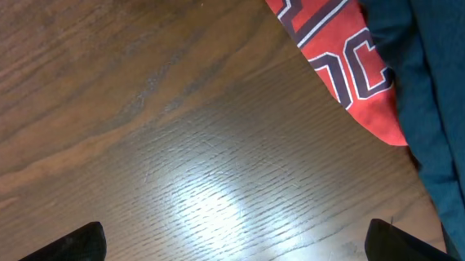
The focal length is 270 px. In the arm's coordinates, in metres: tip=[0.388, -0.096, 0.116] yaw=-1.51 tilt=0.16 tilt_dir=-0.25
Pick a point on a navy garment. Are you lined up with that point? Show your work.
Navy garment: pixel (434, 35)
Going straight down, the gripper lands at: (226, 145)
Gap right in the image ≈ 0.123 m
Gap up in the image ≈ 0.081 m
Image right, in the arm's axes = (cos(yaw), sin(yaw)) = (cos(-1.51), sin(-1.51)) = (0.061, -0.998)
Image up, in the arm's axes = (-sin(yaw), cos(yaw)) = (0.998, 0.061)
Move = gap right × image right + gap up × image up = 0.123 × (0.061, -0.998) + 0.081 × (0.998, 0.061) = (0.088, -0.118) m
Goal = tip + move = (0.388, -0.096) + (0.088, -0.118) = (0.476, -0.214) m
Distance to move = √(0.088² + (-0.118)²) = 0.147 m
Lined up (within 0.02 m)? 0.147 ≥ 0.02, so no
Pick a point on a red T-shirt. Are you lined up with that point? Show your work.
Red T-shirt: pixel (323, 23)
Going straight down, the gripper lands at: (226, 145)
Gap right in the image ≈ 0.066 m
Gap up in the image ≈ 0.091 m
Image right, in the arm's axes = (cos(yaw), sin(yaw)) = (cos(-1.51), sin(-1.51)) = (0.061, -0.998)
Image up, in the arm's axes = (-sin(yaw), cos(yaw)) = (0.998, 0.061)
Move = gap right × image right + gap up × image up = 0.066 × (0.061, -0.998) + 0.091 × (0.998, 0.061) = (0.095, -0.060) m
Goal = tip + move = (0.388, -0.096) + (0.095, -0.060) = (0.483, -0.156) m
Distance to move = √(0.095² + (-0.060)²) = 0.112 m
Lined up (within 0.02 m)? 0.112 ≥ 0.02, so no
